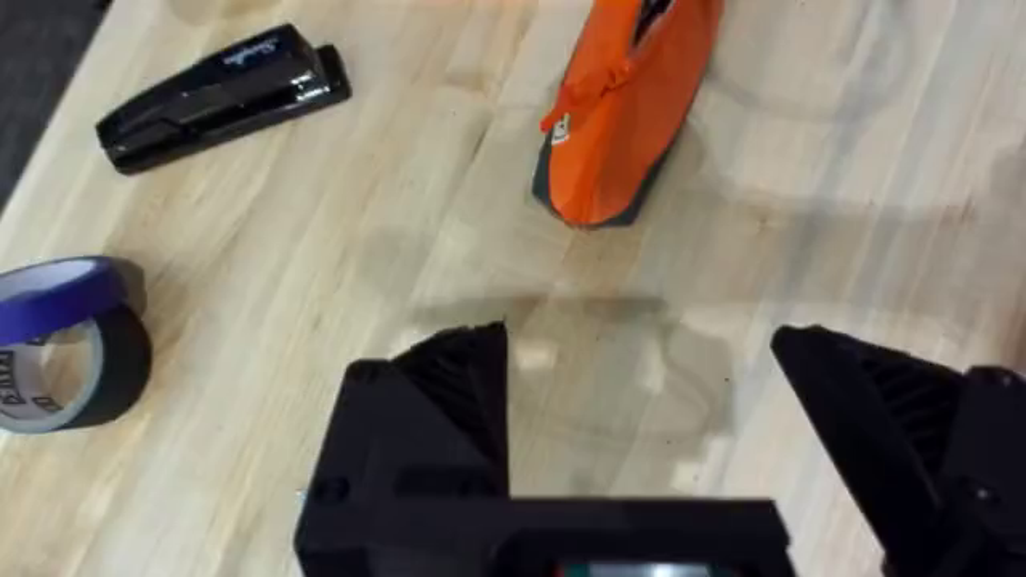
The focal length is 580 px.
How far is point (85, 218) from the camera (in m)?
0.440
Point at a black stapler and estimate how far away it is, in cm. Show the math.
Location: (225, 96)
Edge pixels: (98, 138), (337, 54)
Size in the image = √((337 - 98)² + (138 - 54)²) = 253 px
Physical size ≈ 17.5 cm
Depth = focal length · physical size / size in the image = 580 · 17.5 / 253 = 40.1 cm
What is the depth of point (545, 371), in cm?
40.8
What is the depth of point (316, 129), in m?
0.438
